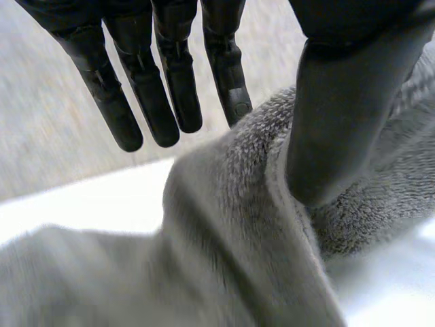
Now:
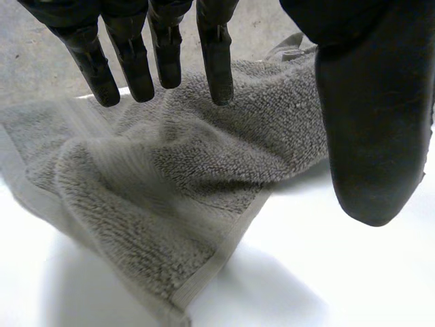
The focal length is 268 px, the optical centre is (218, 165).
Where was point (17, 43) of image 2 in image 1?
[28, 134]
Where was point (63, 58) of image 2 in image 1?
[73, 145]
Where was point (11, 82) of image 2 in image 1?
[16, 173]
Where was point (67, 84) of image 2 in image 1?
[75, 171]
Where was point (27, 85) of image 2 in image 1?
[32, 174]
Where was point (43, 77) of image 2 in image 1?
[51, 165]
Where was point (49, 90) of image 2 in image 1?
[55, 178]
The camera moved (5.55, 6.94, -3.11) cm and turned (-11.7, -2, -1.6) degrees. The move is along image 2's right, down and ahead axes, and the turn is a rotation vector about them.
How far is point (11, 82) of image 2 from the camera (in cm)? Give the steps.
Same point in image 1: (16, 173)
Lens distortion: small
Corrected for the turn = (16, 173) rotated by (11.7, 2, 1.6) degrees = (28, 113)
Shift in y = 113 - 82 = 31 px
Pixels from centre = 113 - 165 = -52 px
Depth = (focal length × move down - pixels from centre × move ahead) / shift = (268 × 6.94 - (-52) × (-3.11)) / 31 = (1859.92 - 161.72) / 31 = 1698.2 / 31 = 54.8 cm
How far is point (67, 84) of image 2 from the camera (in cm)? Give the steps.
Same point in image 1: (75, 171)
Lens distortion: small
Corrected for the turn = (75, 171) rotated by (11.7, 2, 1.6) degrees = (85, 112)
Shift in y = 112 - 84 = 28 px
Pixels from centre = 112 - 165 = -53 px
Depth = (focal length × move down - pixels from centre × move ahead) / shift = (268 × 6.94 - (-53) × (-3.11)) / 28 = (1859.92 - 164.83) / 28 = 1695.09 / 28 = 60.5 cm
